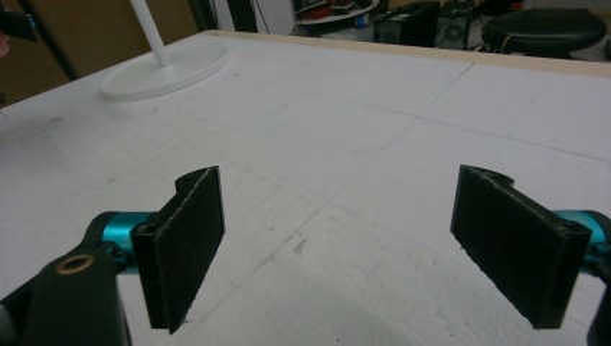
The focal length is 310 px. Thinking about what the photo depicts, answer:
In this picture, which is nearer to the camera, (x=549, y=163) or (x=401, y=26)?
(x=549, y=163)

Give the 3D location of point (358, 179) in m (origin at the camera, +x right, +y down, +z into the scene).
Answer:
(0.038, 0.005, 0.223)

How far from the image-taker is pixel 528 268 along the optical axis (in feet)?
0.231

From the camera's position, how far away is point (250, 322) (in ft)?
0.506

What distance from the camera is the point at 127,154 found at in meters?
0.315

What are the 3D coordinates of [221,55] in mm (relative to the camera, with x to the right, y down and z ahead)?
(-134, -187, 500)

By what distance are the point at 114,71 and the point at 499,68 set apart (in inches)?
22.86

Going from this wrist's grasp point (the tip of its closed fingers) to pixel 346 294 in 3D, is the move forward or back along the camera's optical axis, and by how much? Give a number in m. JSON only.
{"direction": "forward", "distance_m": 0.044}

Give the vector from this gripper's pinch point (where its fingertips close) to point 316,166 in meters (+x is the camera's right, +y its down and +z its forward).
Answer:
(0.000, -0.011, 0.132)

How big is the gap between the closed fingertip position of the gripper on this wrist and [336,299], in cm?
7.2

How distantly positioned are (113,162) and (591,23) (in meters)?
1.228

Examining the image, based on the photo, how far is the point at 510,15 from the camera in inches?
41.89

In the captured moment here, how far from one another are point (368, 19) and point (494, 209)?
3181 millimetres

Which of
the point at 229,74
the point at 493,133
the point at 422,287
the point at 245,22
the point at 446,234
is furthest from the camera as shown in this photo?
the point at 245,22

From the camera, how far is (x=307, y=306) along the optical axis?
0.155m

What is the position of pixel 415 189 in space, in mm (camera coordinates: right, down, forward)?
(73, 11, 206)

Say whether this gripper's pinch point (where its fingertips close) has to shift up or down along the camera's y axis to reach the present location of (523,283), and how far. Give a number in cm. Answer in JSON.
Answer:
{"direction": "down", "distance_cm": 1.9}

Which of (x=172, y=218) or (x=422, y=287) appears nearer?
(x=172, y=218)

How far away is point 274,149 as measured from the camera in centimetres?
27.5

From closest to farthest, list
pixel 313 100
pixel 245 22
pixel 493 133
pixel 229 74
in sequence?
pixel 493 133, pixel 313 100, pixel 229 74, pixel 245 22

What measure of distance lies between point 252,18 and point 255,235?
4.771 feet

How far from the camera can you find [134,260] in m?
0.068

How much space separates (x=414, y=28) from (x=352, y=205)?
5.300 ft

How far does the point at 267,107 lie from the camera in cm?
34.4

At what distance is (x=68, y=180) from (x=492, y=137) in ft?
1.220

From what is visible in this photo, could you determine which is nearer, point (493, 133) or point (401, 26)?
point (493, 133)

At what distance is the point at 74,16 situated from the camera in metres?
1.412
